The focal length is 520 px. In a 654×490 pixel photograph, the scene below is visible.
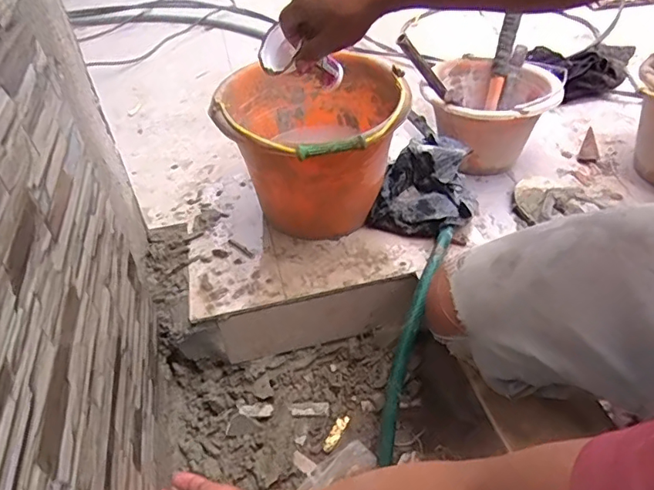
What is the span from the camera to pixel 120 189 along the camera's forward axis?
0.682m

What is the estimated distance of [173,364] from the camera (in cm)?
72.8

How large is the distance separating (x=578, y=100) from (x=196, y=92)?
2.842 feet

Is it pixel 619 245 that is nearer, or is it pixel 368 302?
pixel 619 245

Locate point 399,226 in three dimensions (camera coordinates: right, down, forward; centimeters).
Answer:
(10.7, -2.8, 76.2)

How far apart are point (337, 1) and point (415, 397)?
522 millimetres

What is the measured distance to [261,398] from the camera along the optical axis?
2.434 ft

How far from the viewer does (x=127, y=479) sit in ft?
1.453

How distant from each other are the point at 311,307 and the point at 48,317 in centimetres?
39.0

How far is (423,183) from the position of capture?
0.803 metres

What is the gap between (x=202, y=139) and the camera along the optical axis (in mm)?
1001

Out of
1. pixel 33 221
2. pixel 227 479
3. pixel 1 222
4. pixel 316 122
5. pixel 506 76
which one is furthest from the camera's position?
pixel 506 76

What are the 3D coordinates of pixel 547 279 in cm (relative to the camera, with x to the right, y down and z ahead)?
(20.1, 3.1, 47.1)

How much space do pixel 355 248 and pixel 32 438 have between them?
1.680ft

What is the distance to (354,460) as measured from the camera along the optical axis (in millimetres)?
669

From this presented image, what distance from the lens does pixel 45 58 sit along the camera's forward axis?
46.4 centimetres

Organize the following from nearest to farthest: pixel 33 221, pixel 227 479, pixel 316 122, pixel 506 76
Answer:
pixel 33 221
pixel 227 479
pixel 316 122
pixel 506 76

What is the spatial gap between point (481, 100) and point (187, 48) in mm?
779

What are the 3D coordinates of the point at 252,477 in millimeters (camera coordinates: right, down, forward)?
(-95, 298, 663)

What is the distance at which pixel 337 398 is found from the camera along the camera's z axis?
74.4 centimetres

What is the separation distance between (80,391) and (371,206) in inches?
19.05

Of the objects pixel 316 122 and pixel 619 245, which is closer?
pixel 619 245

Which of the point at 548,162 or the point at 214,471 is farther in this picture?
the point at 548,162
